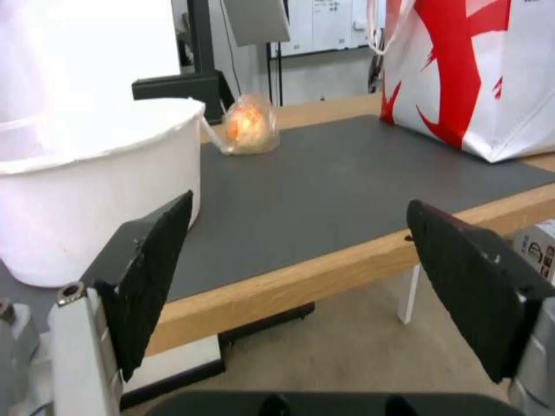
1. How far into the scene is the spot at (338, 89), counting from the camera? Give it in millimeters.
about 3383 millimeters
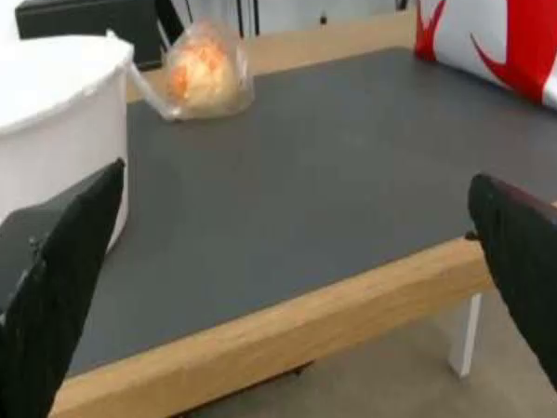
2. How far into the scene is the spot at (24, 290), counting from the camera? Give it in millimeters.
about 80 millimeters
